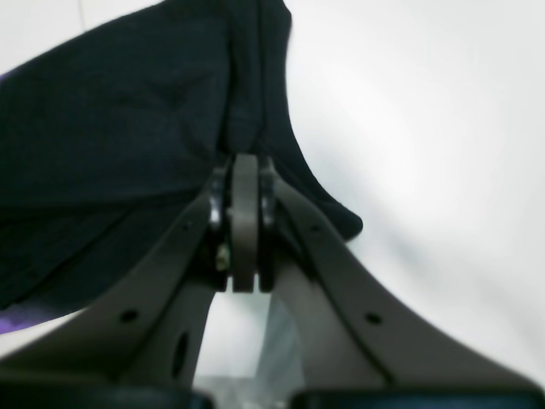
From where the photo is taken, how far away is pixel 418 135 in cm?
19.2

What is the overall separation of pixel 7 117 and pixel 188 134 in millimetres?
130

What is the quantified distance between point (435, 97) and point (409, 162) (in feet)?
0.14

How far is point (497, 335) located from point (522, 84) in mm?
144

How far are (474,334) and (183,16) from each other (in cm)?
25.6

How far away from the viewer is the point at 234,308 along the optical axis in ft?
0.64

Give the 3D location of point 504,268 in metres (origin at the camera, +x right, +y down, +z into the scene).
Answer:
(0.129, 0.036, 0.183)

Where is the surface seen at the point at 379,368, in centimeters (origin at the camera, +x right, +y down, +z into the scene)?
(1.6, 2.5, 4.9)

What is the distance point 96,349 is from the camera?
0.05m

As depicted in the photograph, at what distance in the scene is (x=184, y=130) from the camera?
0.18 metres

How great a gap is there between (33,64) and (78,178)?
89 mm

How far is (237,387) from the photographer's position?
7.51 inches

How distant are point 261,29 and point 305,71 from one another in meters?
0.04

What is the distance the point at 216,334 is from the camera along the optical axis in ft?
0.64

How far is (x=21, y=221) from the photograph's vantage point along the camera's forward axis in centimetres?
18.6

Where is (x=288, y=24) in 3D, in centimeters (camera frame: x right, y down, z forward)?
(1.0, -11.6, 20.0)

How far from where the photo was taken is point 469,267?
185 mm

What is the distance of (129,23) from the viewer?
7.57 inches
